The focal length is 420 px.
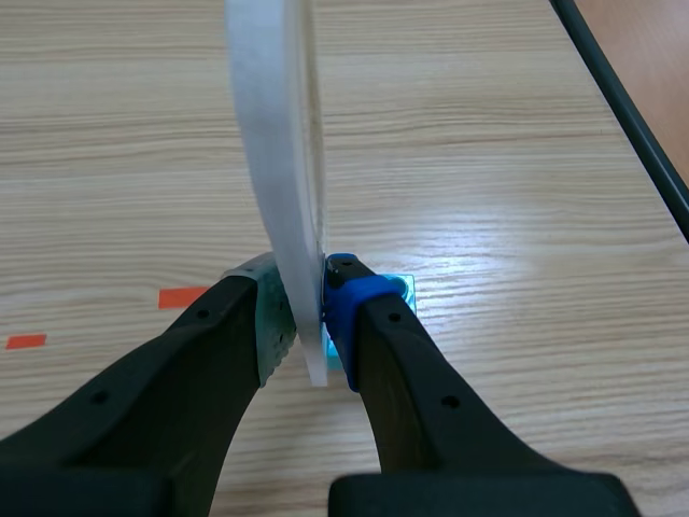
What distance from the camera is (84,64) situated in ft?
0.870

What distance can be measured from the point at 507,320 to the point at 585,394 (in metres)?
0.044

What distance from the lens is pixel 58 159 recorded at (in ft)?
0.741

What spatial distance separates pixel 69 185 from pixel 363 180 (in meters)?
0.154

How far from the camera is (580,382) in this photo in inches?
7.10

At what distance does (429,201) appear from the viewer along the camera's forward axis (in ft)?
0.736

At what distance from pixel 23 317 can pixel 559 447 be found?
23.3 centimetres

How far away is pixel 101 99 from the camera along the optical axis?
25.0cm

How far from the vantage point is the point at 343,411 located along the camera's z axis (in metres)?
0.170

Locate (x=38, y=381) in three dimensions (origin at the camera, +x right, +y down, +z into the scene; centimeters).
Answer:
(-12.7, 5.1, 16.8)

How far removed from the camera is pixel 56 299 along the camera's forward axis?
0.186 m

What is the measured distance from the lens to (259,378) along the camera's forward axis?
0.338 ft

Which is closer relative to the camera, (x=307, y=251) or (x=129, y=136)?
(x=307, y=251)

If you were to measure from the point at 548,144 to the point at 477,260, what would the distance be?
0.320 feet

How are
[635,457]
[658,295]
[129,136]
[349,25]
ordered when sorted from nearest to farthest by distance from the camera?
[635,457] → [658,295] → [129,136] → [349,25]

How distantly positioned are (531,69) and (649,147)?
0.090 metres

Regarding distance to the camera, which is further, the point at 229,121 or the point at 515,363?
the point at 229,121

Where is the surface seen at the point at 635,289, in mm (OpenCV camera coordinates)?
(140, 16, 204)

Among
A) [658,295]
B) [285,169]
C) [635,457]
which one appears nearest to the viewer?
[285,169]

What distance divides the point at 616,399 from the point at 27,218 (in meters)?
0.287

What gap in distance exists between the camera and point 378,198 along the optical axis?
0.224m

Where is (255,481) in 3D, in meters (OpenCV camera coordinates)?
(-0.036, 0.084, 0.156)
